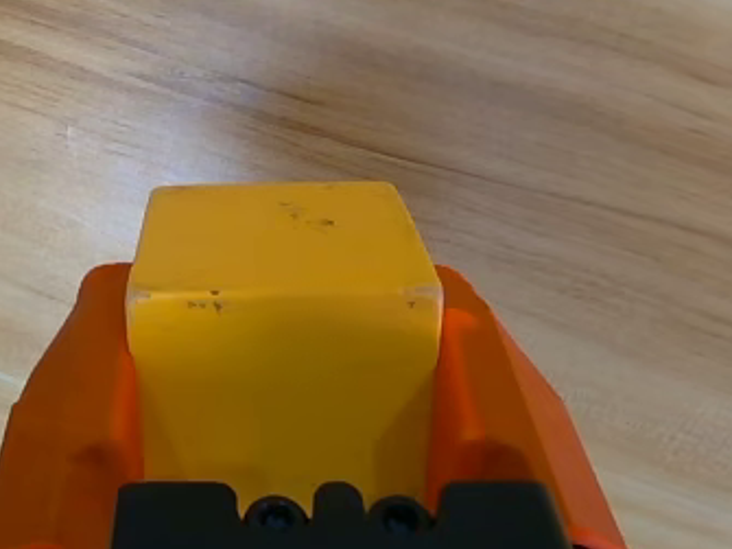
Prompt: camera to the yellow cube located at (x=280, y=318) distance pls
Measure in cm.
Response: About 11.9 cm

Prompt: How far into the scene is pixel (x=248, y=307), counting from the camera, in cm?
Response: About 11.7 cm

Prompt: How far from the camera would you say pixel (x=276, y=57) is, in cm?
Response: About 21.5 cm

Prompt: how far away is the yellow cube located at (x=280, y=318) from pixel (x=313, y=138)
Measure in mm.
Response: About 112 mm

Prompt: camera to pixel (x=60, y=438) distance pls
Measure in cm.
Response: About 10.2 cm

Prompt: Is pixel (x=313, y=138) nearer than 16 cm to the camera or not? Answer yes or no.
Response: No

